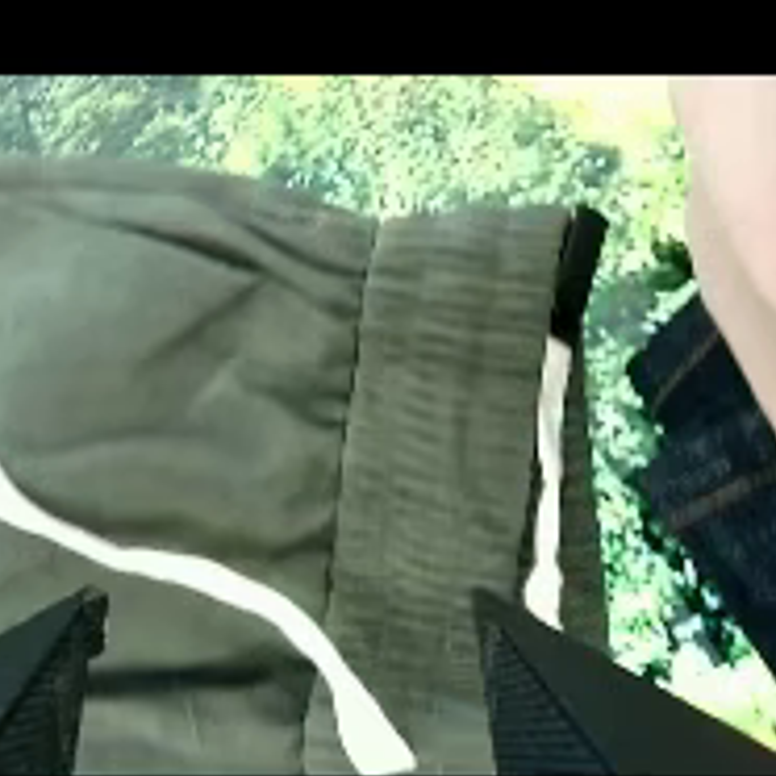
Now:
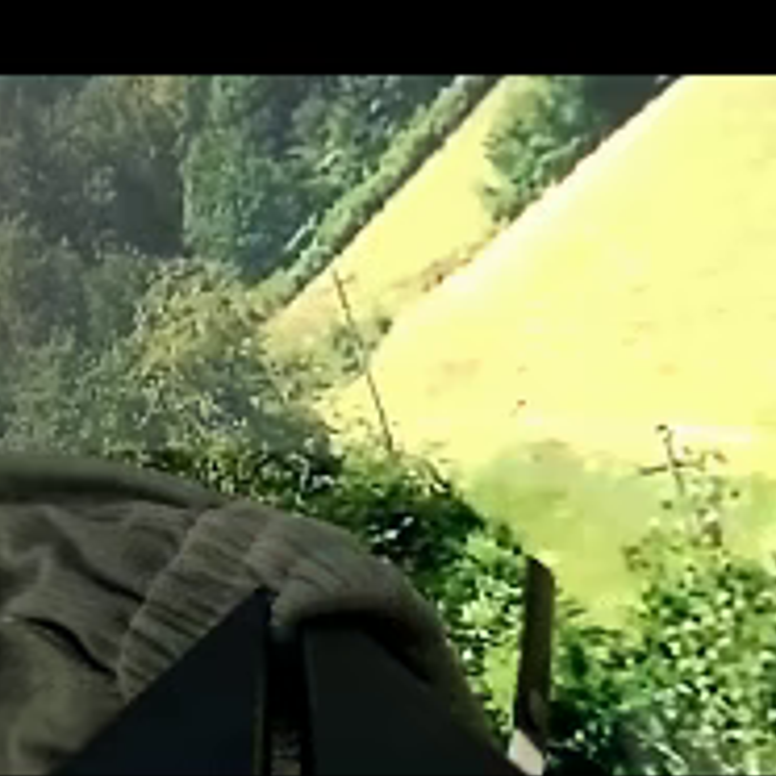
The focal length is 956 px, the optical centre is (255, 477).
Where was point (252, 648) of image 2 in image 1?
on the gripper
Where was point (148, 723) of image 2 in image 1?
on the gripper
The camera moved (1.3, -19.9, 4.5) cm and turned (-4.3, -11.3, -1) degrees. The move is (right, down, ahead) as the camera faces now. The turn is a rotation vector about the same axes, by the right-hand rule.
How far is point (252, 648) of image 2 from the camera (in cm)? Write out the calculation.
In image 1: it moves with the camera, so can't triangulate
Depth by eye ~ 13.6 cm
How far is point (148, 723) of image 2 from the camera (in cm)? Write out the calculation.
In image 1: it moves with the camera, so can't triangulate
Depth by eye ~ 11.3 cm
